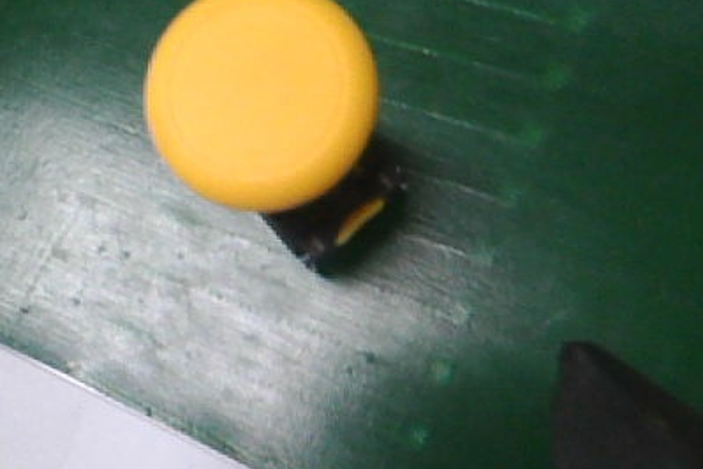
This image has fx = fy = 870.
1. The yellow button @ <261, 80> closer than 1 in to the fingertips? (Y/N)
N.
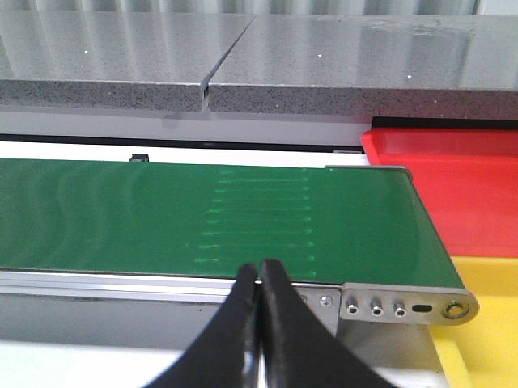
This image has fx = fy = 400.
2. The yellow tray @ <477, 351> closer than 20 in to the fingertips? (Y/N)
Y.
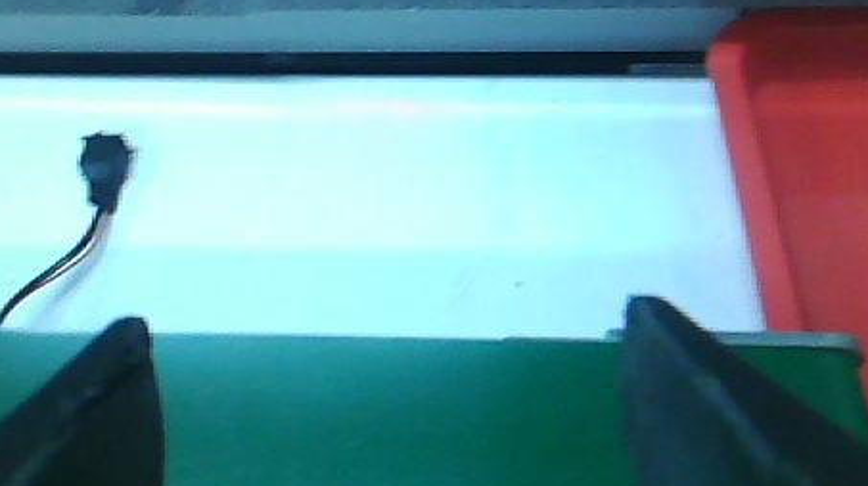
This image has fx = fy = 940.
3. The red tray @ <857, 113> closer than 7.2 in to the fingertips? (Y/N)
N.
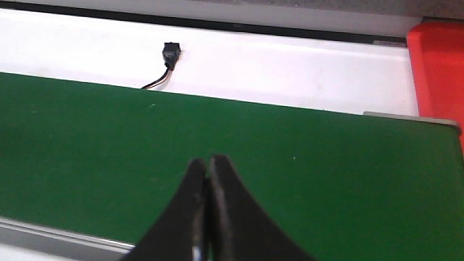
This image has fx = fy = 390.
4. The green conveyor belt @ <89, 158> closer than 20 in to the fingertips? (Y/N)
Y.
